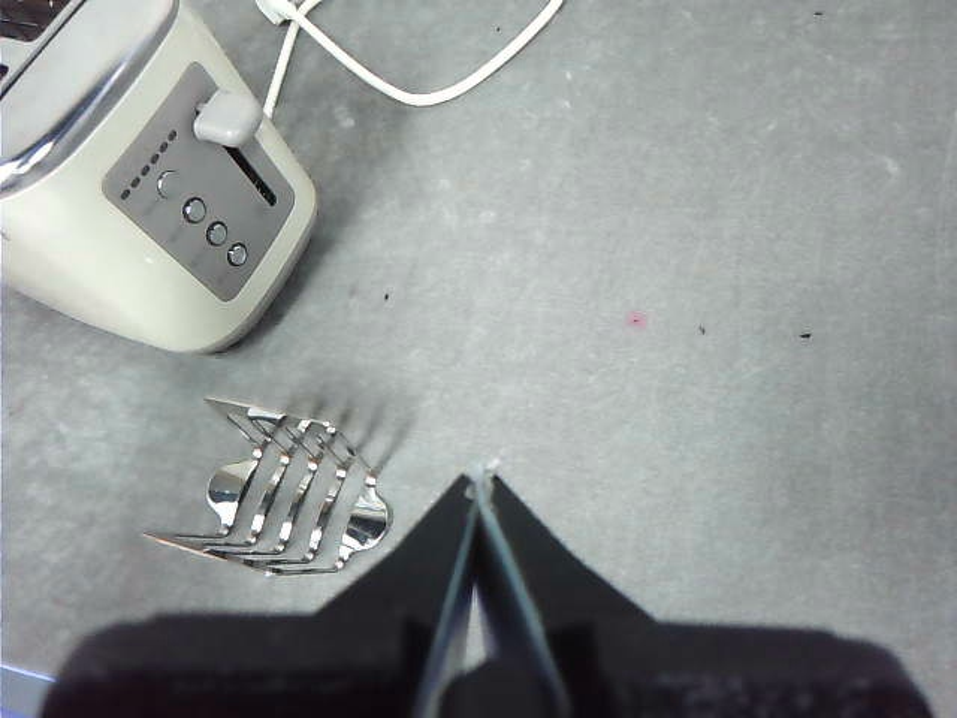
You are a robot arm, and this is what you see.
The side of the gripper that the button is on is the left.
The side of the gripper that the rack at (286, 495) is on is the left.
The approach-axis offset between the TCP and the rack is 21.9 cm.
In the gripper's frame, the rack sits relative to its pointing line, up or down, at 14.3 cm down.
